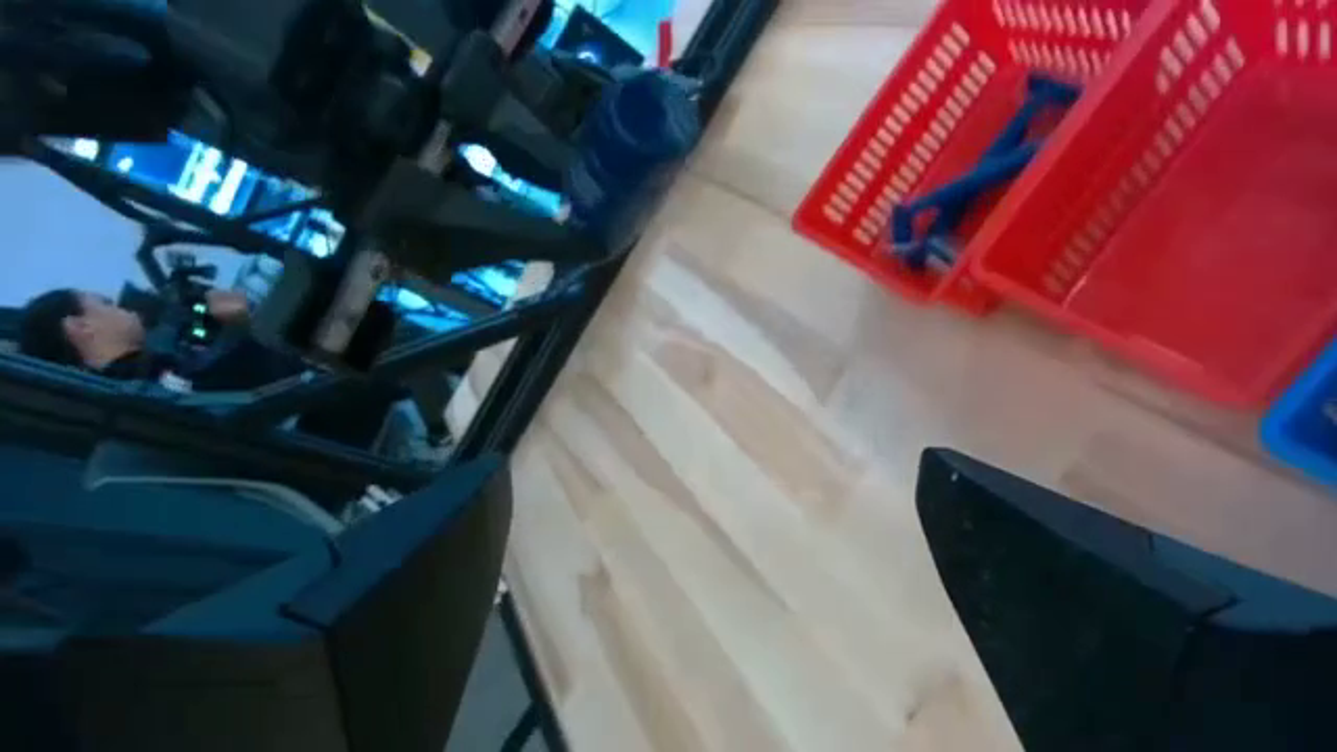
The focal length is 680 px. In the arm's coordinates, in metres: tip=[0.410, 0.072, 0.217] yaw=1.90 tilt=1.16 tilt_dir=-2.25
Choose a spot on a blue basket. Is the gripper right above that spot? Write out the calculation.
Blue basket: at (1302, 416)
Where the gripper would land: (1203, 637)
Error right in the picture: about 0.055 m
Error up in the picture: about 0.048 m
Picture right, in the arm's axes = (cos(yaw), sin(yaw)) = (cos(1.90), sin(1.90)) = (-0.323, 0.946)
Picture up, in the arm's axes = (-sin(yaw), cos(yaw)) = (-0.946, -0.323)
Move = error right * picture right + error up * picture up = 0.055 * (-0.323, 0.946) + 0.048 * (-0.946, -0.323) = (-0.063, 0.037) m
Goal = tip + move = (0.410, 0.072) + (-0.063, 0.037) = (0.347, 0.109) m
Distance to move = sqrt((-0.063)^2 + 0.037^2) = 0.073 m
Lined up (within 0.02 m)? 0.073 >= 0.02, so no
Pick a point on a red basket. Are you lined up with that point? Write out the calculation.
Red basket: at (945, 105)
Where the gripper would land: (1203, 637)
Error right in the picture: about -0.019 m
Error up in the picture: about 0.277 m
Picture right, in the arm's axes = (cos(yaw), sin(yaw)) = (cos(1.90), sin(1.90)) = (-0.323, 0.946)
Picture up, in the arm's axes = (-sin(yaw), cos(yaw)) = (-0.946, -0.323)
Move = error right * picture right + error up * picture up = -0.019 * (-0.323, 0.946) + 0.277 * (-0.946, -0.323) = (-0.256, -0.107) m
Goal = tip + move = (0.410, 0.072) + (-0.256, -0.107) = (0.154, -0.035) m
Distance to move = sqrt((-0.256)^2 + (-0.107)^2) = 0.277 m
Lined up (within 0.02 m)? 0.277 >= 0.02, so no
